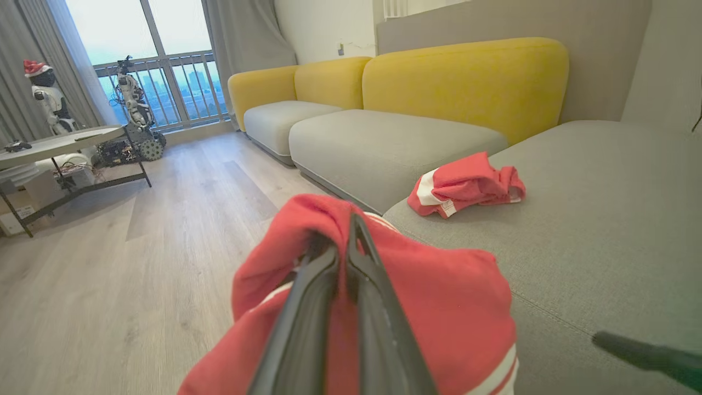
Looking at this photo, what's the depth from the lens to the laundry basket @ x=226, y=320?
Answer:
I can't answer that: there isn't a laundry basket in the photo.
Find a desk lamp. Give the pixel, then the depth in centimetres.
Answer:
I can't spot any desk lamp.
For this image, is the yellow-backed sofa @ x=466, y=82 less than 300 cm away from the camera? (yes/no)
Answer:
Yes
